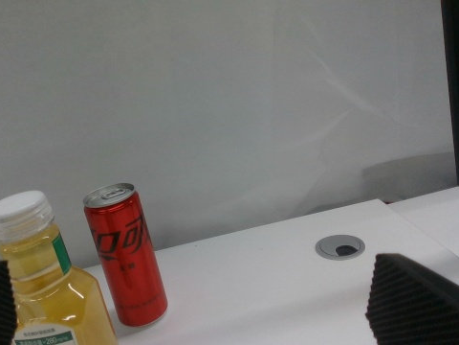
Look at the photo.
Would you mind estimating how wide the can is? roughly 5.3cm
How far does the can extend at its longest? roughly 15.3cm
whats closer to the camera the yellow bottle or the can the yellow bottle
